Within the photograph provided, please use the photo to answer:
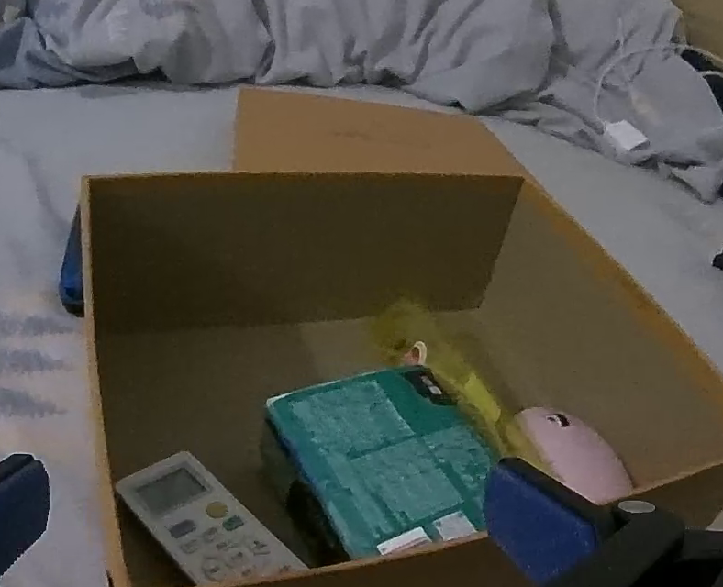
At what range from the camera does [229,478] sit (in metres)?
0.33

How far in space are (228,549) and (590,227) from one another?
54.0cm

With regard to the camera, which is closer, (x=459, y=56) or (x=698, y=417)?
(x=698, y=417)

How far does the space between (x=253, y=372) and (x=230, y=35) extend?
2.002 ft

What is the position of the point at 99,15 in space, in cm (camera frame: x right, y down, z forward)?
(-33.1, -36.5, 78.3)

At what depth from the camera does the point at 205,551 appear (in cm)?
27.5

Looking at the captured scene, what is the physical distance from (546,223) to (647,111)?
26.36 inches

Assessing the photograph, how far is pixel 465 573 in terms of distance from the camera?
21.6cm

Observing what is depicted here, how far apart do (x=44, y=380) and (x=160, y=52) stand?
0.56 m

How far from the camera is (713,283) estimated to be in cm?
62.9

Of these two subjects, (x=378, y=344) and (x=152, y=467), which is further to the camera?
(x=378, y=344)

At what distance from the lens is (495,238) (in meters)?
0.46

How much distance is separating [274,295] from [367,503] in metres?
0.18

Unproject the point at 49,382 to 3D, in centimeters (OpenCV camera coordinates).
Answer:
(-17.5, 5.0, 35.2)

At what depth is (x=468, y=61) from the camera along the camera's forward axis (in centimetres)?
93.9

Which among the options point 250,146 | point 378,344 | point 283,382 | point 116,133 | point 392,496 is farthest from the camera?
point 116,133

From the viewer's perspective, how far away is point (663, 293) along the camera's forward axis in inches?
23.24

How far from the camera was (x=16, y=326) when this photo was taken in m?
0.39

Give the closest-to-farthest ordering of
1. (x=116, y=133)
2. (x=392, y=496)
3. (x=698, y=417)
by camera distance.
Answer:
(x=392, y=496), (x=698, y=417), (x=116, y=133)

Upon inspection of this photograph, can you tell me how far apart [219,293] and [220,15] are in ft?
1.91

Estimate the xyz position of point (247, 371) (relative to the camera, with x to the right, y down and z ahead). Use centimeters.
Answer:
(-6.7, 4.6, 39.7)

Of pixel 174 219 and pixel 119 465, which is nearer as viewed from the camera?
pixel 119 465

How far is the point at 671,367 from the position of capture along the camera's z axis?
1.080ft
